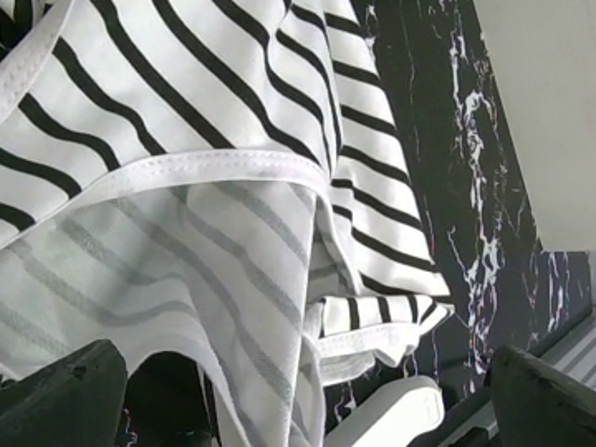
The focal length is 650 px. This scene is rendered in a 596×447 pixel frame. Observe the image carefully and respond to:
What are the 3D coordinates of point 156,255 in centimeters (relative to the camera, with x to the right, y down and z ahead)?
(-5.2, 1.2, 24.0)

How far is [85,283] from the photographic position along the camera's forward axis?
227mm

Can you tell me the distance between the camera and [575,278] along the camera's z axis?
643 mm

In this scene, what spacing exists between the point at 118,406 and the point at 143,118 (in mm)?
104

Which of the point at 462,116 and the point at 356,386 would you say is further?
the point at 462,116

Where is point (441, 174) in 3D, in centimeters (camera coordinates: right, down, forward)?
(9.6, -3.2, 43.2)

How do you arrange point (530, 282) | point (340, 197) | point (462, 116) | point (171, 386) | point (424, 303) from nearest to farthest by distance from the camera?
point (171, 386) < point (340, 197) < point (424, 303) < point (462, 116) < point (530, 282)

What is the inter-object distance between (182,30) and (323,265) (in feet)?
0.379

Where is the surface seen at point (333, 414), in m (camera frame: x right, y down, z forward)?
(0.019, 0.101, 0.333)

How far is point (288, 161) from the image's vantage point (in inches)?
9.12

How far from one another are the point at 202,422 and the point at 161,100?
0.133 metres

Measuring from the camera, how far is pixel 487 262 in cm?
48.3

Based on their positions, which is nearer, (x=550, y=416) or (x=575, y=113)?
(x=550, y=416)

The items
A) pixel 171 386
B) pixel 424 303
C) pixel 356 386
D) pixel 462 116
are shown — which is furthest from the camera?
pixel 462 116

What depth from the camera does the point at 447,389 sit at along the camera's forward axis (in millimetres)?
431

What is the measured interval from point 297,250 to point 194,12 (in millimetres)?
86

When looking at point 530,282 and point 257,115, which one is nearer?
point 257,115

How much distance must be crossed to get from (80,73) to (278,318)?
3.79 inches

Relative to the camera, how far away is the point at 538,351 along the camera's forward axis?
0.562m

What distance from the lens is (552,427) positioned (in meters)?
0.111

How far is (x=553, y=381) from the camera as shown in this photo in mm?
117

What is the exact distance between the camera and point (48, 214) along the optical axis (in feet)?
0.601
